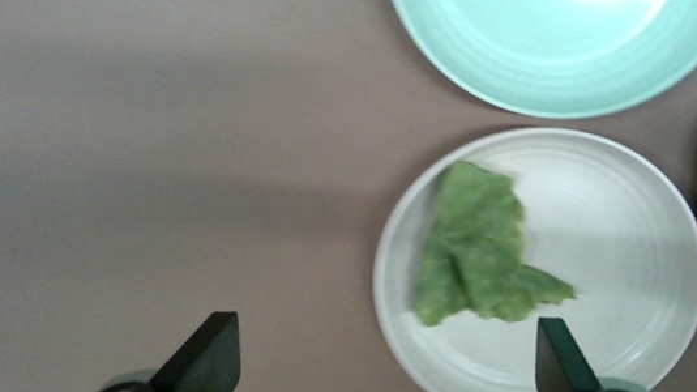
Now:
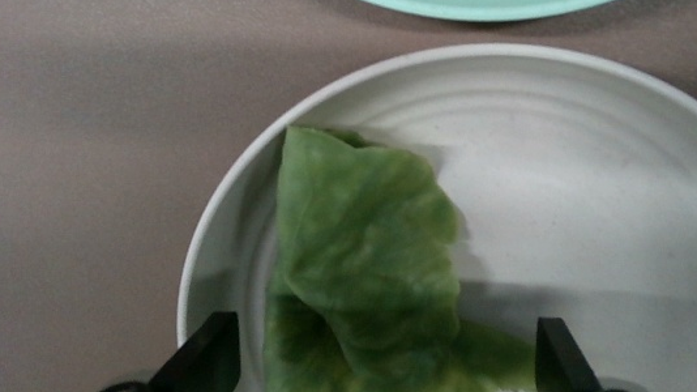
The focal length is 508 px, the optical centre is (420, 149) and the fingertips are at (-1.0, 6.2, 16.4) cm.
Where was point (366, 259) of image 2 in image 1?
[479, 228]
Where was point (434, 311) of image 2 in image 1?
[510, 257]
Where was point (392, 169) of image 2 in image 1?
[499, 184]
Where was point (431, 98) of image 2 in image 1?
[515, 148]
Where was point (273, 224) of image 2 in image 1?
[435, 208]
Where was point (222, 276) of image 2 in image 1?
[404, 234]
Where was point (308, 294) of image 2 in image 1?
[450, 245]
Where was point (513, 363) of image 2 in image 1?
[548, 286]
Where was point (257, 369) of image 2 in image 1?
[416, 286]
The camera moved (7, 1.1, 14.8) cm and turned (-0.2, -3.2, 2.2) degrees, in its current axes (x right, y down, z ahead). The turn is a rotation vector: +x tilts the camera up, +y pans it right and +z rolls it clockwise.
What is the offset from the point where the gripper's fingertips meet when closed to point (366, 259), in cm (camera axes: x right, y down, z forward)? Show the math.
Same point in image 1: (479, 228)
Lens distortion: small
With the camera's turn undone = (479, 228) rotated by (0.2, 3.2, -2.2) degrees = (511, 224)
Parallax in x = 511 - 366 = 145 px
Pixels from centre = 511 - 420 = 91 px
Depth = (focal length * move right - pixels from centre * move ahead) / parallax = (508 * 7 - 91 * 14.8) / 145 = (3556 - 1346.8) / 145 = 2209.2 / 145 = 15.2 cm
Right of the camera = (x - centre x) * depth / focal length = (366 - 420) * 15.2 / 508 = -1.6 cm
Down from the camera = (y - centre y) * depth / focal length = (259 - 149) * 15.2 / 508 = 3.3 cm
From the fingertips = (right, down, depth) - fingertips = (-1.6, 3.3, 15.2) - (-1.0, 6.2, 16.4) = (-0.6, -2.9, -1.2) cm
Is that point where the fingertips would close? no
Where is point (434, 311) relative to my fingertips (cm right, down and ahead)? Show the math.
Same point in image 1: (510, 257)
Lens distortion: small
With the camera's turn undone = (510, 257) rotated by (0.2, 3.2, -2.2) degrees = (544, 252)
Parallax in x = 544 - 434 = 110 px
Pixels from centre = 544 - 420 = 124 px
Depth = (focal length * move right - pixels from centre * move ahead) / parallax = (508 * 7 - 124 * 14.8) / 110 = (3556 - 1835.2) / 110 = 1720.8 / 110 = 15.6 cm
Right of the camera = (x - centre x) * depth / focal length = (434 - 420) * 15.6 / 508 = 0.4 cm
Down from the camera = (y - centre y) * depth / focal length = (311 - 149) * 15.6 / 508 = 5.0 cm
From the fingertips = (right, down, depth) - fingertips = (0.4, 5.0, 15.6) - (-1.0, 6.2, 16.4) = (1.4, -1.2, -0.8) cm
Is that point where the fingertips would close? maybe
